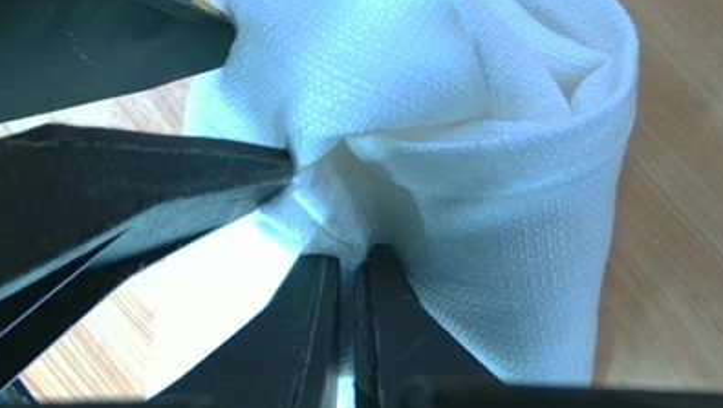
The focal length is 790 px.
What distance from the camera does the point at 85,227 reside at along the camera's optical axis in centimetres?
7.8

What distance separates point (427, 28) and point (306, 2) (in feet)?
0.067

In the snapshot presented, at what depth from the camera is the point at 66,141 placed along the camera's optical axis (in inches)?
3.23

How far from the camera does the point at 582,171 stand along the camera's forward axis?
11.4 centimetres

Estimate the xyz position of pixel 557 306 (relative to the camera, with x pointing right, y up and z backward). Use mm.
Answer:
(31, -16, -125)

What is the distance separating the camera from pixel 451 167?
11.2 cm

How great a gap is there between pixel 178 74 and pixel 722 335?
0.100 metres

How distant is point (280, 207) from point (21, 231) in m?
0.059

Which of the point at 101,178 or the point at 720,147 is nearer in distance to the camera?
the point at 101,178

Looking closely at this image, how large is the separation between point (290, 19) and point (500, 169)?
1.58 inches

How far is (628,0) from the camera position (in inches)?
4.69

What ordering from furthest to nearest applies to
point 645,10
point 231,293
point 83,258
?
point 231,293
point 645,10
point 83,258

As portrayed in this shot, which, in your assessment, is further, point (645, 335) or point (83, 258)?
point (645, 335)

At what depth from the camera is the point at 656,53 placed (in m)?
0.120

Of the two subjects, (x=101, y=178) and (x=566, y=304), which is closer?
(x=101, y=178)

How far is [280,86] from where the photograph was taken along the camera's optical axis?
12.3cm

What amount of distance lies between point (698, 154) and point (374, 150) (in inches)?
2.00

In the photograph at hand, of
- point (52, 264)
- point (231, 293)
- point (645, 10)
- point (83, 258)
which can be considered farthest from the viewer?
point (231, 293)

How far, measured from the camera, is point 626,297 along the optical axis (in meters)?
0.138

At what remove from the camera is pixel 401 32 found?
0.114 m

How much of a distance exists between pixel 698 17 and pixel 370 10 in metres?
0.048

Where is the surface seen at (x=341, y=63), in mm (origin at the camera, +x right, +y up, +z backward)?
(-3, 21, -117)

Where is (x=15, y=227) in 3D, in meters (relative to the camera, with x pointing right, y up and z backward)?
(-0.031, -0.002, -0.069)
